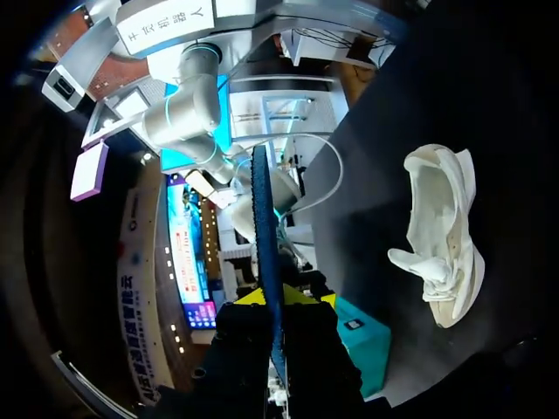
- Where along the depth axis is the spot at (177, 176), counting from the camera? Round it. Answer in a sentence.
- The spot at (177, 176) appears at a camera distance of 6.1 metres.
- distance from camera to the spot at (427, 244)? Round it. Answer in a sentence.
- The estimated depth of the spot at (427, 244) from the camera is 0.2 metres.
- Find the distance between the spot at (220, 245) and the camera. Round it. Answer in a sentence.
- The distance between the camera and the spot at (220, 245) comes out to 6.8 metres.
